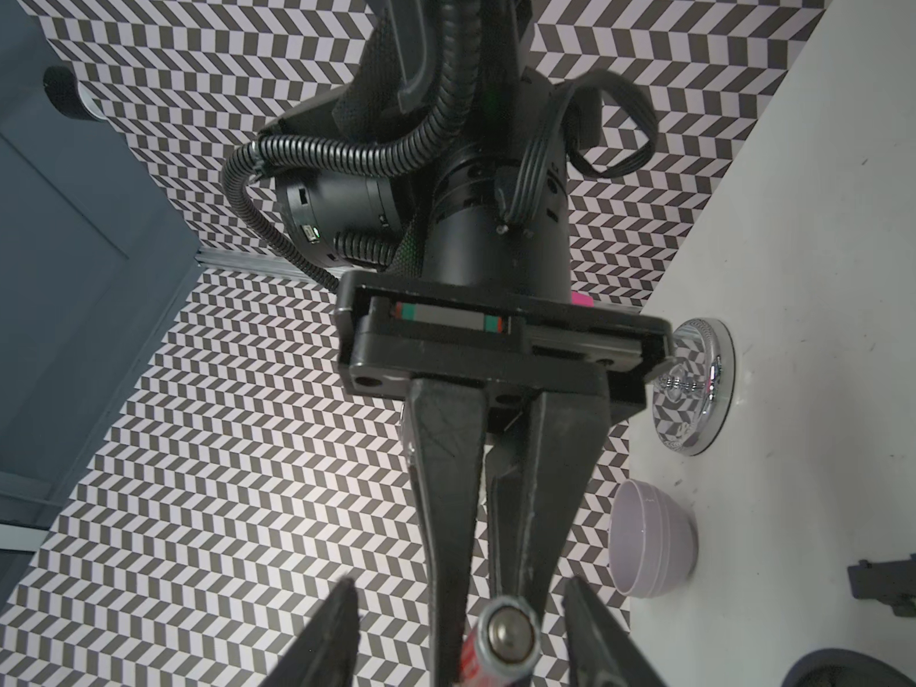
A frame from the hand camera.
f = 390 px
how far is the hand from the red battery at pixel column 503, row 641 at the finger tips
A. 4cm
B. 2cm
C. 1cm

B

